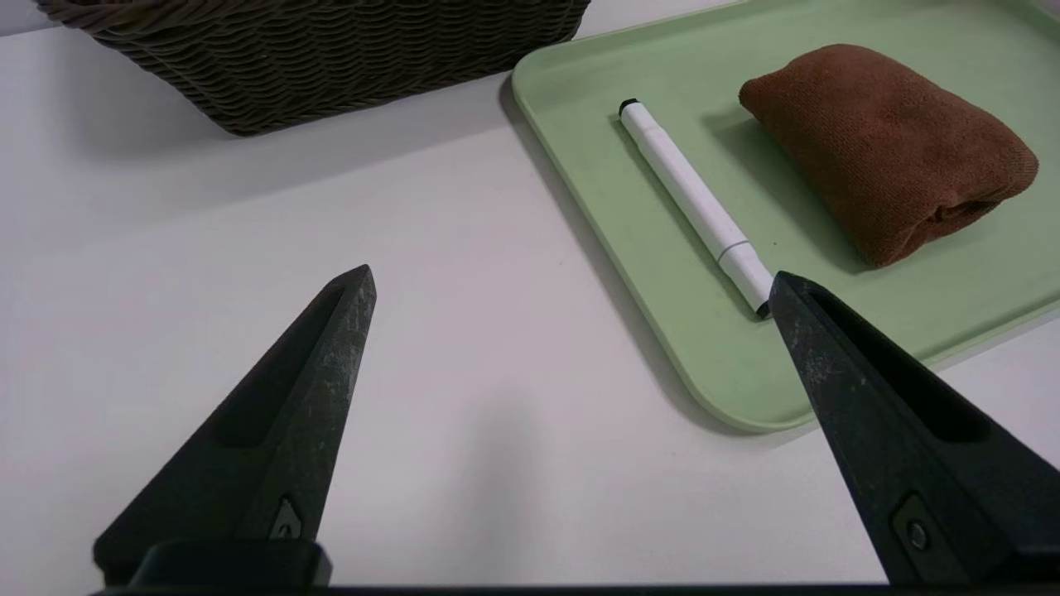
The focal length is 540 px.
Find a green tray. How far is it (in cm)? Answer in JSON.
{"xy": [977, 282], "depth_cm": 26.5}
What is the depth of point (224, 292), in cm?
25.9
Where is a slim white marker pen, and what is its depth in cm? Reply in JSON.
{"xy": [726, 242], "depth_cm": 25.8}
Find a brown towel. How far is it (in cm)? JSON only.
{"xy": [911, 160], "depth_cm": 24.3}
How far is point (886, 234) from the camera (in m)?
0.25
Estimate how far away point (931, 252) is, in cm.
27.4
